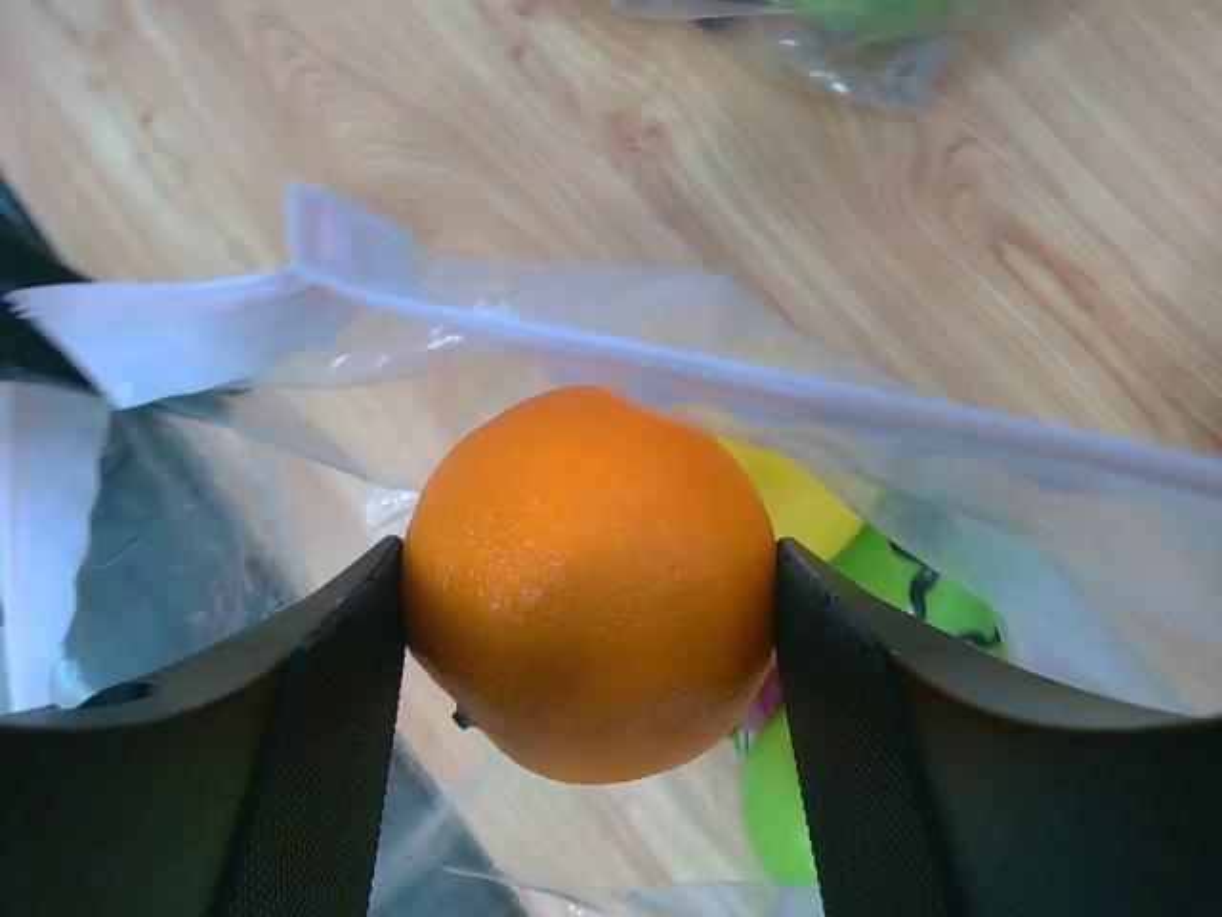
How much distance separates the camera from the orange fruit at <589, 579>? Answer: Estimated at 11.6 centimetres.
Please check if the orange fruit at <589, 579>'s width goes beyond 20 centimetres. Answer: no
